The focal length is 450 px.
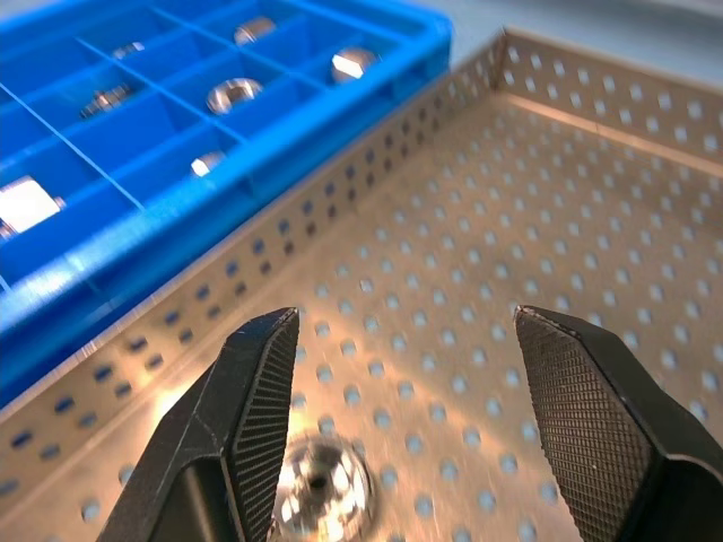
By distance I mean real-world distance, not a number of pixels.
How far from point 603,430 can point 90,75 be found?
0.35 metres

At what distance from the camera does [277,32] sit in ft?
1.04

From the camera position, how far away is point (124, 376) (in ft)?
0.61

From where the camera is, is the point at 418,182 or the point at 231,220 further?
the point at 418,182

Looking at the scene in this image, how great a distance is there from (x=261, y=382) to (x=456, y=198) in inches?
8.34

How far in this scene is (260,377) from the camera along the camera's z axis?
0.07m

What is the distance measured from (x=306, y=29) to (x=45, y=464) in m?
0.31

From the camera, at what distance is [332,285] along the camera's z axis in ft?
0.75

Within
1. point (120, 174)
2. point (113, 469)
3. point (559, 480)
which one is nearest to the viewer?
point (559, 480)

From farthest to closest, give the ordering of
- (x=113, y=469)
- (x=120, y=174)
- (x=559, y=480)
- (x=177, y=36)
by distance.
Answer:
(x=177, y=36)
(x=120, y=174)
(x=113, y=469)
(x=559, y=480)

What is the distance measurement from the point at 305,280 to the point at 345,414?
0.07m

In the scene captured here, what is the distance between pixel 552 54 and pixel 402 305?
203mm

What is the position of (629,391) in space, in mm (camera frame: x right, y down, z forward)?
(40, 18, 65)

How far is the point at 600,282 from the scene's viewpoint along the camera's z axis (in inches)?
8.73

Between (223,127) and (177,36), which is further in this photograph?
(177,36)

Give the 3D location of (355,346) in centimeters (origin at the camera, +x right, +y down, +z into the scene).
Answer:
(-0.1, 3.5, 20.9)

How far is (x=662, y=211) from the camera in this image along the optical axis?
0.24m

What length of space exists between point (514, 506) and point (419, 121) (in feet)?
0.67

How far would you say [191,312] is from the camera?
0.646 feet

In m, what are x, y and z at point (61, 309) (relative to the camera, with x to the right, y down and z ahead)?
(-0.116, 0.015, 0.173)

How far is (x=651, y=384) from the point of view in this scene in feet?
0.22

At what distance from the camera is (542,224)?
0.25 meters

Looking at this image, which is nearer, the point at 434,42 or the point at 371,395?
the point at 371,395
